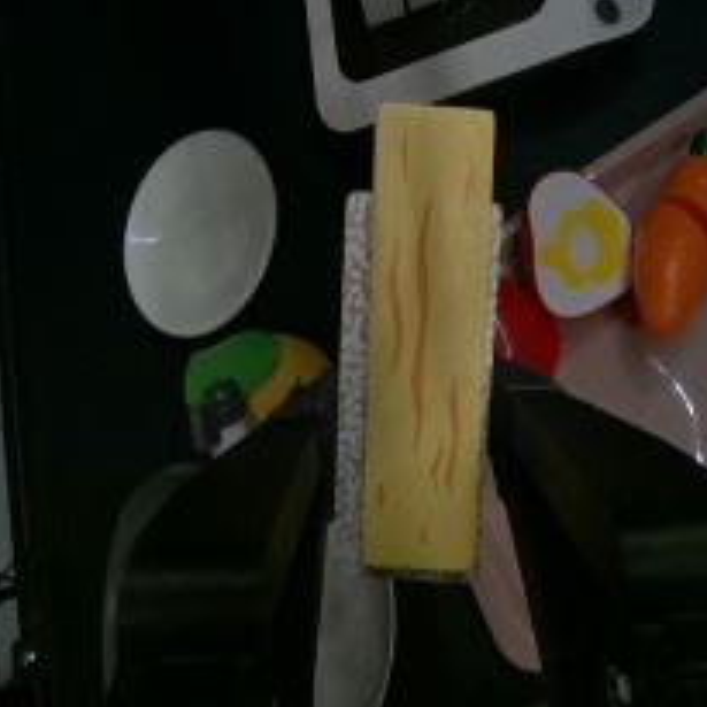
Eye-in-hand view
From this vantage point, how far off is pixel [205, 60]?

around 0.36 meters

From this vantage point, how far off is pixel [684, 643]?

around 0.07 meters

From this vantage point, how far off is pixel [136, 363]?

around 0.33 meters

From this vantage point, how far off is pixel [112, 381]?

around 0.33 meters

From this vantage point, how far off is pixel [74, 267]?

around 0.35 meters

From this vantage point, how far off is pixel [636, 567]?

around 0.07 meters

